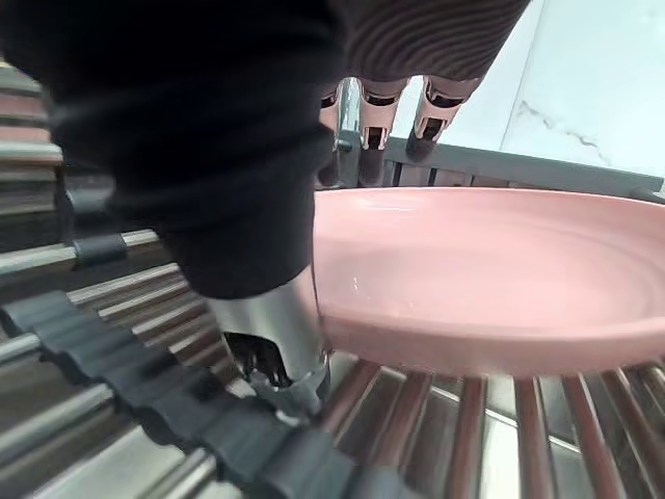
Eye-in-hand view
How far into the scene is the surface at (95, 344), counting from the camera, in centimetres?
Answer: 11.0cm or so.
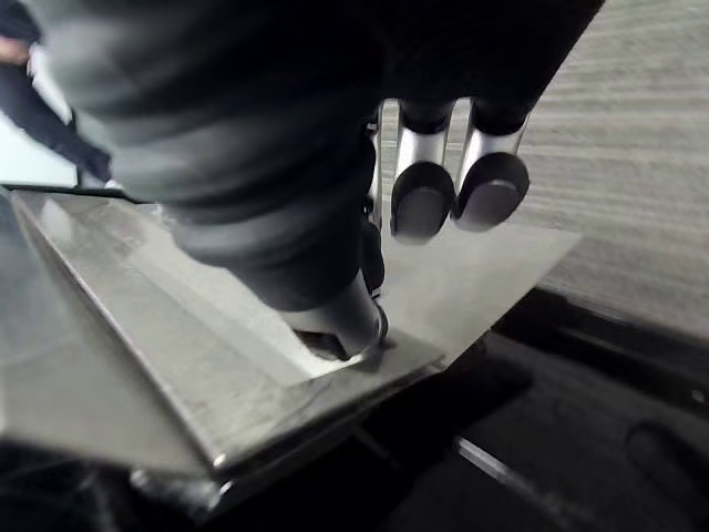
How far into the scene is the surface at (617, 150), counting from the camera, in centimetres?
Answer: 43.9cm or so.
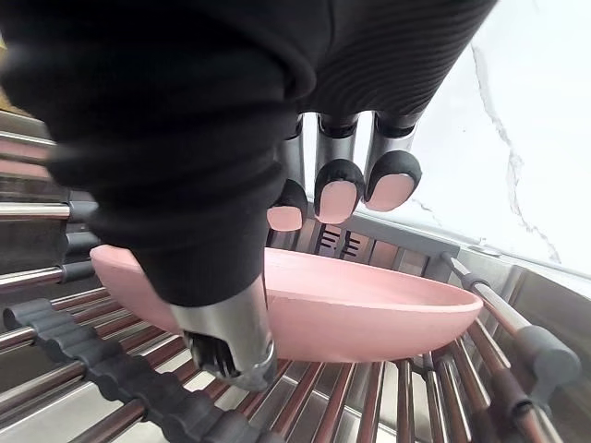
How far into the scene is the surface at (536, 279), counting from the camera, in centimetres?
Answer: 21.9cm or so.
